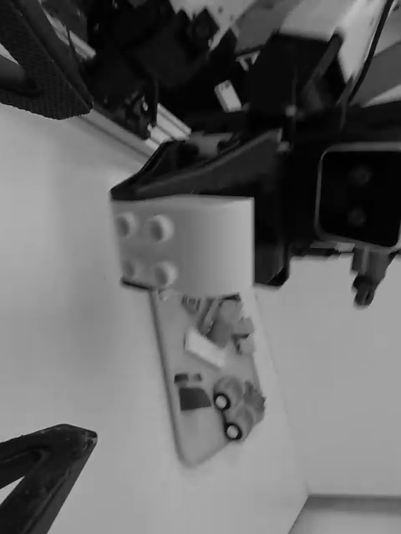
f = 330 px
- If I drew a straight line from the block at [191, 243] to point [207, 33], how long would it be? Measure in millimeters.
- roughly 355 mm
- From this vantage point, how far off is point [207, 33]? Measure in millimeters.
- roughly 357 mm
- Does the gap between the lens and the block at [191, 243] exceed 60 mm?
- yes
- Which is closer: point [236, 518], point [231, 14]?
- point [231, 14]
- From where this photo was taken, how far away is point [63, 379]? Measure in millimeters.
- roughly 320 mm
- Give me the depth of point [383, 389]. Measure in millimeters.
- roughly 638 mm
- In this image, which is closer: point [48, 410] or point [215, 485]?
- point [48, 410]
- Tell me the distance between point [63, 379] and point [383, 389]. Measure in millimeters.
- roughly 605 mm
